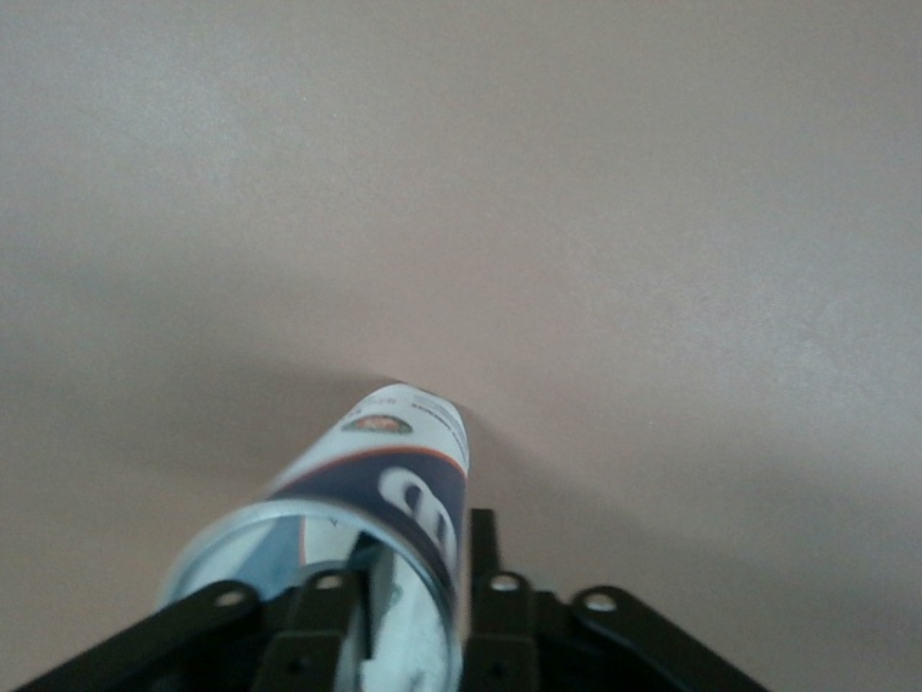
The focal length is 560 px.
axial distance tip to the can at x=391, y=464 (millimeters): 18
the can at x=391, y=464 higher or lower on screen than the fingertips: higher
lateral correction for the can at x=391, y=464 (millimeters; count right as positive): -14
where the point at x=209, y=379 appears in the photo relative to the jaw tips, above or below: above
